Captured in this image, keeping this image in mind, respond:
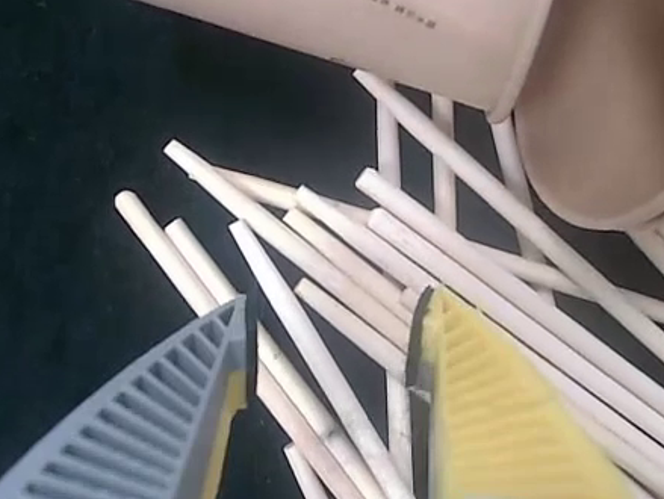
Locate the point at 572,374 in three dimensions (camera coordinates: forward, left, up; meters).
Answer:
(0.178, -0.061, -0.032)

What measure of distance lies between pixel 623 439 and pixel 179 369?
12.2 centimetres

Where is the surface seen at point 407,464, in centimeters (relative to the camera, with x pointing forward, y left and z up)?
(17.0, -1.8, -5.2)

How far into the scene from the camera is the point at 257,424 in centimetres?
17.8

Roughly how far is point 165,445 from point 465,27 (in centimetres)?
8.3

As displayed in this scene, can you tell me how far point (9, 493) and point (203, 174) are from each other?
3.96 inches

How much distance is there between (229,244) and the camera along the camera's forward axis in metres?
0.178

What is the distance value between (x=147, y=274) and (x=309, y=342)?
4.5cm

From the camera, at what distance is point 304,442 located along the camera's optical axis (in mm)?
174

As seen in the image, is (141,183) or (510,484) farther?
(141,183)

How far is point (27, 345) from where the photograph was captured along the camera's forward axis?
6.91 inches

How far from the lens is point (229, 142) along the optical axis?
0.178 m

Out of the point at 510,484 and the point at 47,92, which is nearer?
the point at 510,484

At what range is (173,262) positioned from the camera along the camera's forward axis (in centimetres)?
17.3

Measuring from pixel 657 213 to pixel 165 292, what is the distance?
0.380ft

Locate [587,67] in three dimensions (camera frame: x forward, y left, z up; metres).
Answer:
(0.153, -0.057, 0.041)

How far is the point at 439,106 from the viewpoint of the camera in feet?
0.585

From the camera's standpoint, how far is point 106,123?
0.176 metres

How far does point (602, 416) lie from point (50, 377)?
14.0 cm

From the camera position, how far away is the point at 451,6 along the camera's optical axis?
0.117 metres
